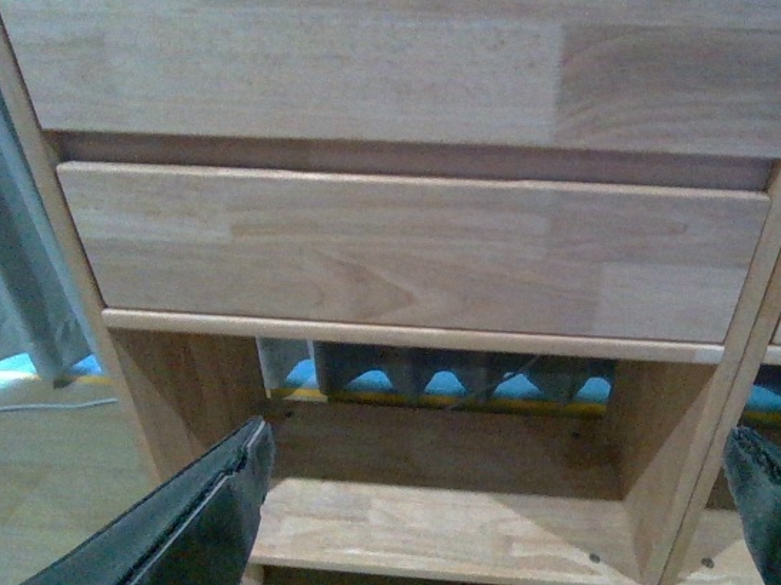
Input: How long is the drawer fronts at its longest point?
Output: 50.3 cm.
Input: Tell me the distance from the viewpoint to the drawer fronts.
Output: 42.1 cm.
